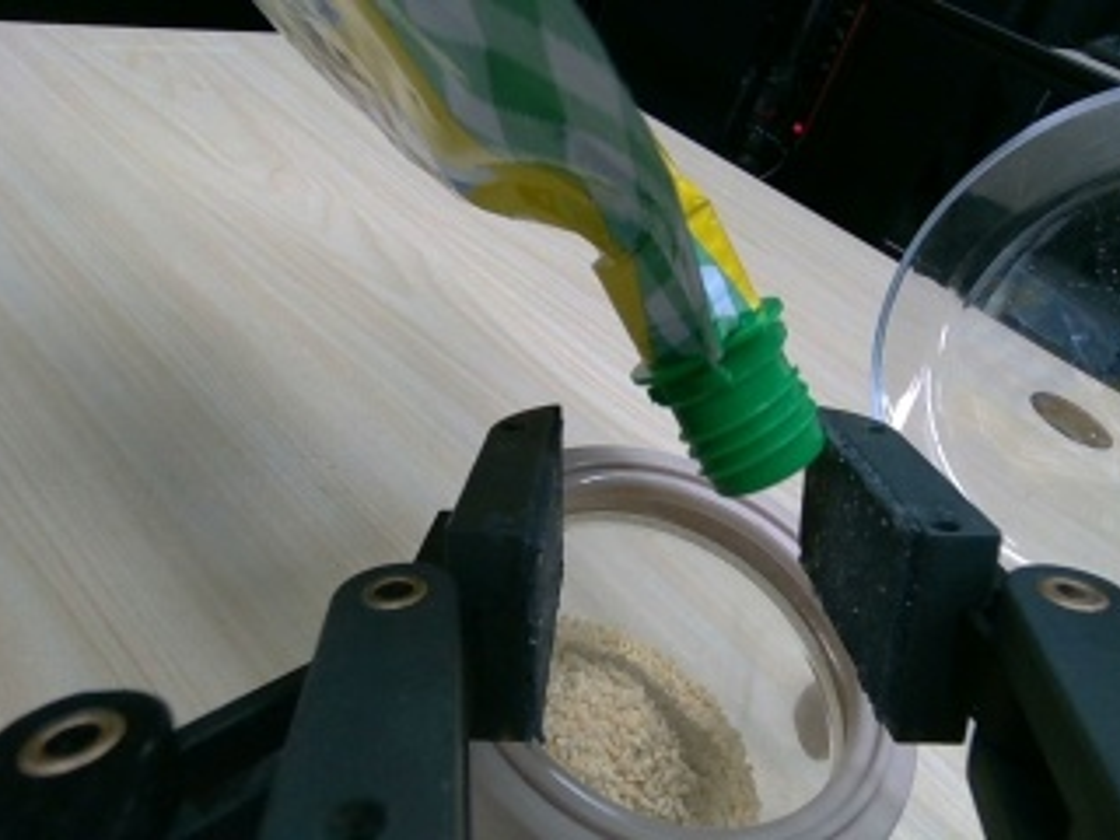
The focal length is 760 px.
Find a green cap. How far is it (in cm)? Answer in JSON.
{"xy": [740, 404], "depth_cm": 9.6}
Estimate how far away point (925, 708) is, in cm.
7.8
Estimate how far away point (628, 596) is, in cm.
23.8
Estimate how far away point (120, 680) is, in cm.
17.4
